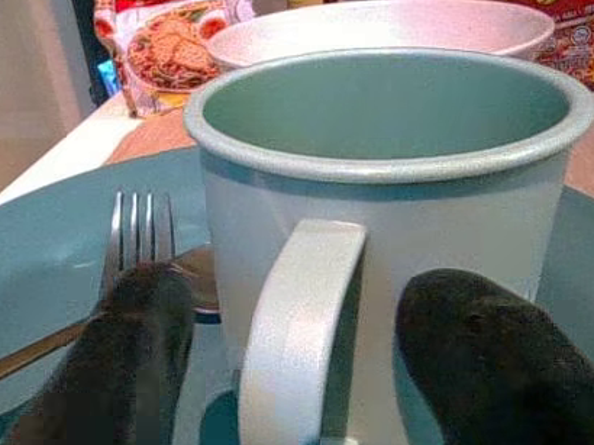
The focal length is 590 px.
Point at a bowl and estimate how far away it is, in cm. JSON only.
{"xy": [494, 28], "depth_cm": 28.9}
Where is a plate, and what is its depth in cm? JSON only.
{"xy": [15, 274], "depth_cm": 20.3}
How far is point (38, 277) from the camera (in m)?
0.20
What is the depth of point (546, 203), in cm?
11.4
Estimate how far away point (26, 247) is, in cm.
21.0
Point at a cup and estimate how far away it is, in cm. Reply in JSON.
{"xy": [362, 170], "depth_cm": 9.7}
